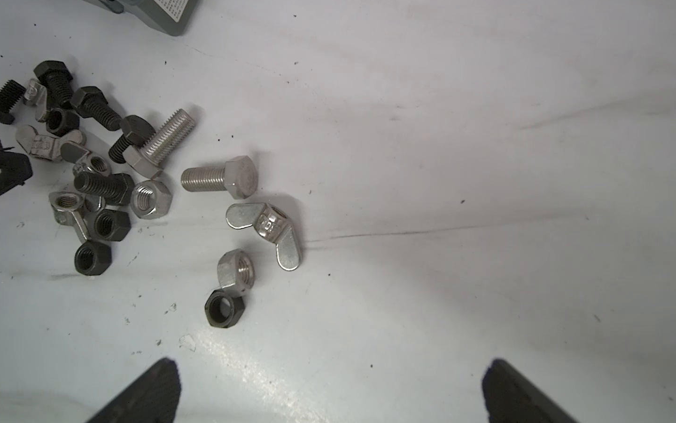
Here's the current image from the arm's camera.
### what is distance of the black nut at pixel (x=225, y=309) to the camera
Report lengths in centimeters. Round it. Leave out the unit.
21

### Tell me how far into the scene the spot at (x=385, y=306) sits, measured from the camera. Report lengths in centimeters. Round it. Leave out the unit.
19

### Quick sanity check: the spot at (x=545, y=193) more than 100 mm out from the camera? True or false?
true

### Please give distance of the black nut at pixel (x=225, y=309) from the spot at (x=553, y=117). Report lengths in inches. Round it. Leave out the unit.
9

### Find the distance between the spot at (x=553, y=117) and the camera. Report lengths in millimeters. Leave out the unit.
178

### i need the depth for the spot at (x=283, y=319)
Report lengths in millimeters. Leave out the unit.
198

